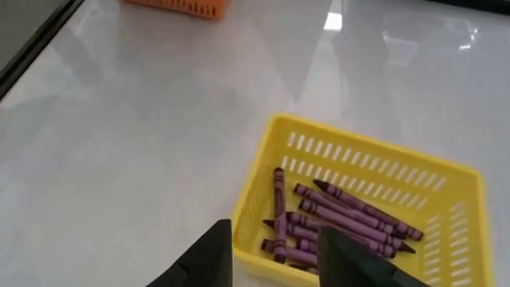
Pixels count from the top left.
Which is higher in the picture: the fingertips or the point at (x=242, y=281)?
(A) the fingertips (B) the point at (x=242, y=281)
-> A
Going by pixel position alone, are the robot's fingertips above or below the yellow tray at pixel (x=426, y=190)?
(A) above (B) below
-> B
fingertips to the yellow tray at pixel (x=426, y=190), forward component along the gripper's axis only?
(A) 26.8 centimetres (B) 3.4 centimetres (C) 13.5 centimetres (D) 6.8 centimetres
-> C
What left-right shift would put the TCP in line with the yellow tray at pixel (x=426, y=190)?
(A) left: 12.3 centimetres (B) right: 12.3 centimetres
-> B
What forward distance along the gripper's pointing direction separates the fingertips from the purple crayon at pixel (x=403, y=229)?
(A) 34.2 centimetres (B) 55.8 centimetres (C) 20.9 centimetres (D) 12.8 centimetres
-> D
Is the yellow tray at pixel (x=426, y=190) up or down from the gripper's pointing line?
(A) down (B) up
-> A
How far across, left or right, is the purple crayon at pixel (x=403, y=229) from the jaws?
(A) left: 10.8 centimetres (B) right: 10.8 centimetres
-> B
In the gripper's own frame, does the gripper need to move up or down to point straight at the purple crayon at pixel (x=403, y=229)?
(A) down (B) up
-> A
